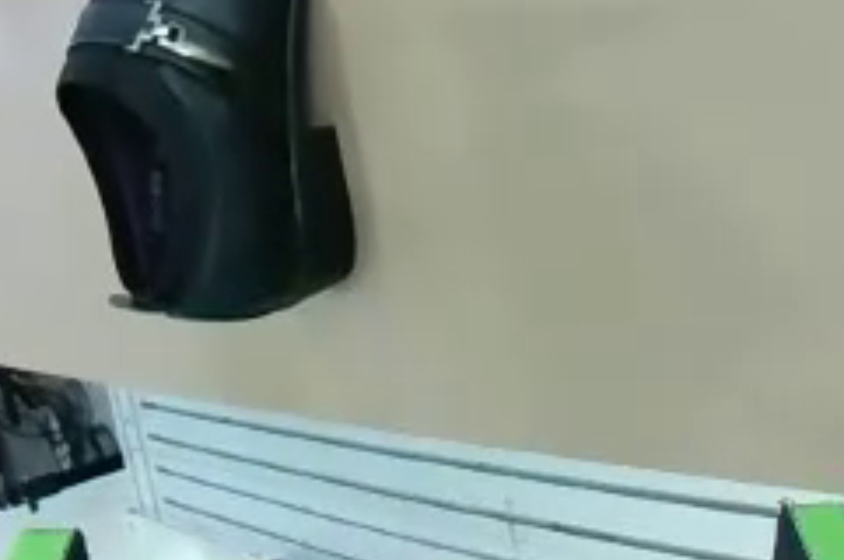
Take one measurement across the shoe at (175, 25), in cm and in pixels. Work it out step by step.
Physical size ≈ 10.1 cm
Endpoints: (73, 42), (304, 4)
Size in pixels = √((304 - 73)² + (42 - 4)²) = 234 px
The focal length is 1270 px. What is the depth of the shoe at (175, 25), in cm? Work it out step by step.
Distance = focal length · physical size / size in pixels = 1270 · 10.1 / 234 = 54.8 cm
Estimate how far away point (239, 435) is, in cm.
97.4
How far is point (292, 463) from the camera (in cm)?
92.0
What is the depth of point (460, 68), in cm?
48.8
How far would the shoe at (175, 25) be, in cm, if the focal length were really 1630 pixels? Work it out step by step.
Distance = focal length · physical size / size in pixels = 1630 · 10.1 / 234 = 70.4 cm
